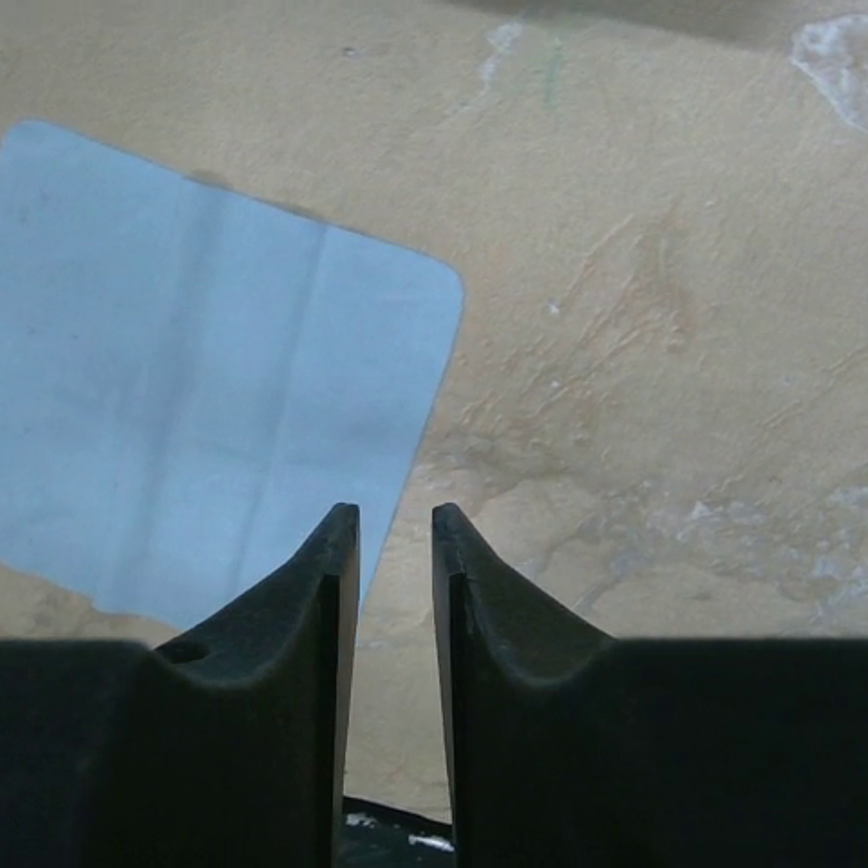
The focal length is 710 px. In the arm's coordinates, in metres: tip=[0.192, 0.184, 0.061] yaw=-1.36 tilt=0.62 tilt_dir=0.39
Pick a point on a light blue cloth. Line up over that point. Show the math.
Light blue cloth: at (205, 366)
Where the gripper would land: (421, 447)
Gap right in the picture ~ -0.060 m
Gap up in the picture ~ 0.023 m
Picture right, in the arm's axes = (cos(yaw), sin(yaw)) = (cos(-1.36), sin(-1.36)) = (0.209, -0.978)
Picture up, in the arm's axes = (-sin(yaw), cos(yaw)) = (0.978, 0.209)
Move = gap right * picture right + gap up * picture up = -0.060 * (0.209, -0.978) + 0.023 * (0.978, 0.209) = (0.010, 0.063) m
New position = tip + move = (0.192, 0.184) + (0.010, 0.063) = (0.202, 0.247) m
Distance to move = sqrt(0.010**2 + 0.063**2) = 0.064 m
Lined up before the move (within 0.02 m)? 0.064 >= 0.02, so no
